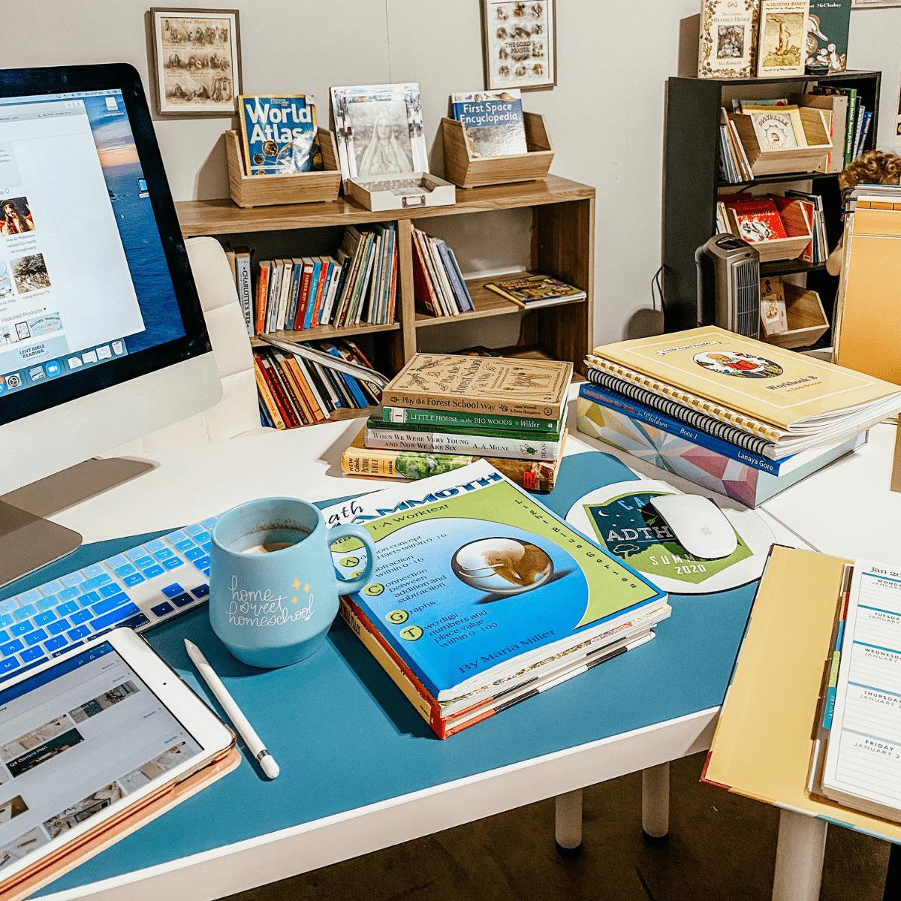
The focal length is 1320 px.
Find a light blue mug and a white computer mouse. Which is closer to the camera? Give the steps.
Light blue mug: at (278, 578), depth ≈ 96.6 cm
White computer mouse: at (697, 524), depth ≈ 115.8 cm
Comparison: 96.6 < 115.8
Closer to the camera: light blue mug
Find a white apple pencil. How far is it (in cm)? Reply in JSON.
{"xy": [231, 710], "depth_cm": 95.9}
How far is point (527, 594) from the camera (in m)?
1.035
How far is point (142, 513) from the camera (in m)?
1.261
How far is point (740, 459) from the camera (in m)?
1.234
